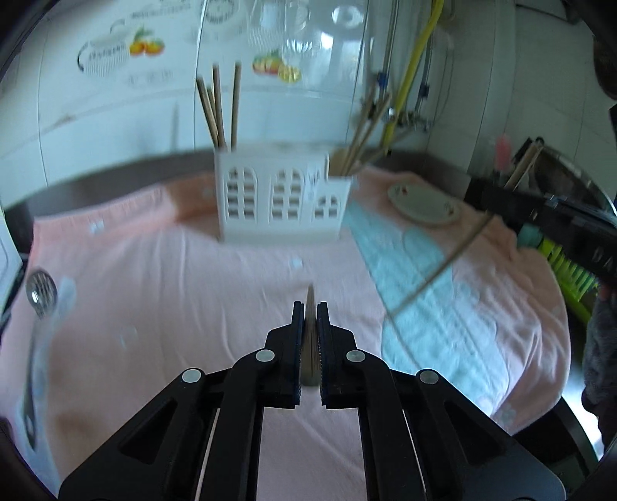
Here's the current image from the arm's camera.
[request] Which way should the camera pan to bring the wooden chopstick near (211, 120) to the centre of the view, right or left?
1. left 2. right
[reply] 1
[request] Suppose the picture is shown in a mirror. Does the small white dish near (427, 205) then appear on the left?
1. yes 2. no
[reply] 1
